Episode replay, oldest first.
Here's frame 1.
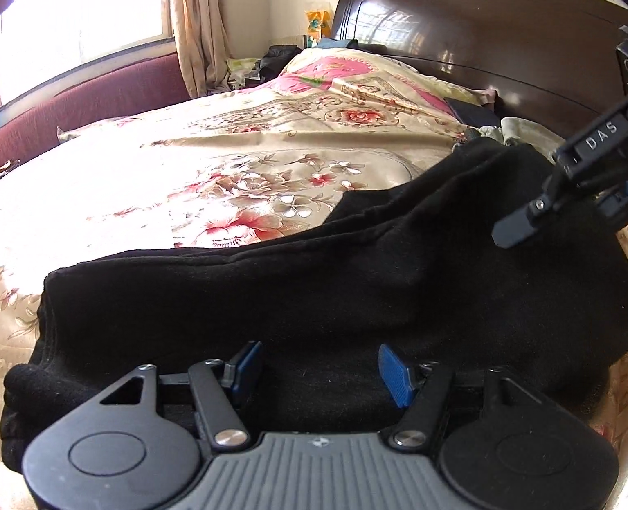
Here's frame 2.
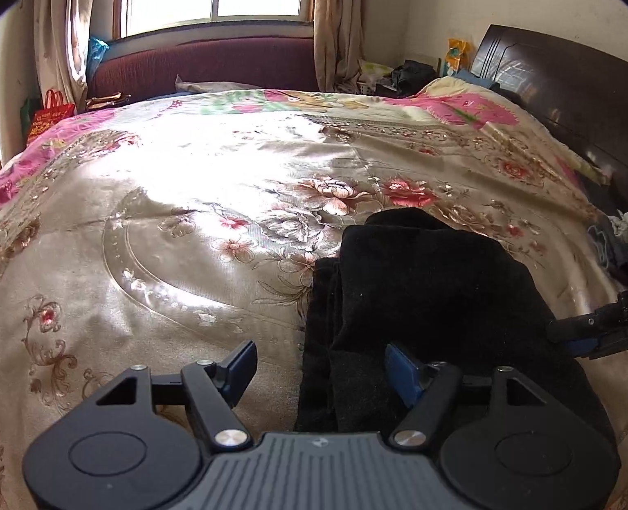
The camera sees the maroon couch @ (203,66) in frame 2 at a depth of 1628 mm.
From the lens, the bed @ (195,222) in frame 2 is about 308 mm away.
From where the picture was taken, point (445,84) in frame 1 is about 795 mm away.
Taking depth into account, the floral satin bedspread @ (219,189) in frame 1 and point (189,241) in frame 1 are 114 mm apart.
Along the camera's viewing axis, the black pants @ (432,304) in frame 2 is 174 mm out.
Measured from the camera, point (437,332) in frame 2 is 167 mm away.
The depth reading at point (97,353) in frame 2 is 177 mm.
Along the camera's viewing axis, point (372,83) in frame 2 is 1830 mm out.
